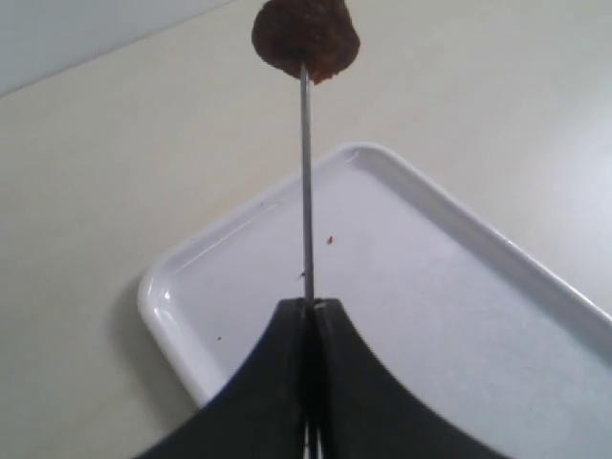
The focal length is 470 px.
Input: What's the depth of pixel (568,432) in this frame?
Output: 9 inches
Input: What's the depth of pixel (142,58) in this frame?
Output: 16 inches
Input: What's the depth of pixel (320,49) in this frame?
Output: 5 inches
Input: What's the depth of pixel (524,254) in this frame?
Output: 11 inches
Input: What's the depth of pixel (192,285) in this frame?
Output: 11 inches
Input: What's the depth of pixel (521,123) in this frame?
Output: 15 inches
